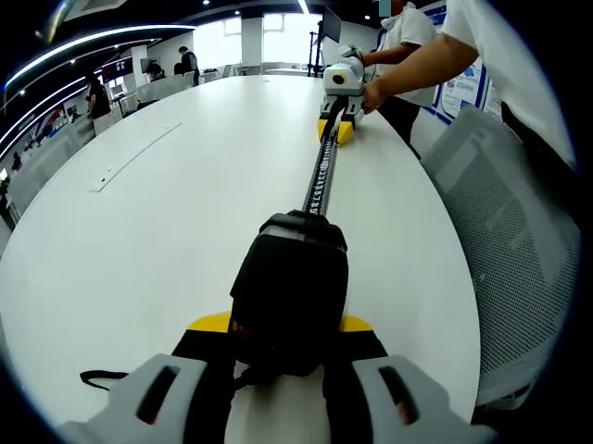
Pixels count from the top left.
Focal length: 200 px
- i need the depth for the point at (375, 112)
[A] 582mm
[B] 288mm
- [A]
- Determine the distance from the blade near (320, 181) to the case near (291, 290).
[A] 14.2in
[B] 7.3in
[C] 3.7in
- [B]
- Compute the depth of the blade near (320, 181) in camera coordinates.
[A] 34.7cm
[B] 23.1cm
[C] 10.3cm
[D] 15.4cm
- [B]
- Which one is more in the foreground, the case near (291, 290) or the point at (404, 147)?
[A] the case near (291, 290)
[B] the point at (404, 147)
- [A]
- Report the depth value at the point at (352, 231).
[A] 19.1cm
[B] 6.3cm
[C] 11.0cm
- [A]
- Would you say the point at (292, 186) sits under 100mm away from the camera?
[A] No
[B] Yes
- [A]
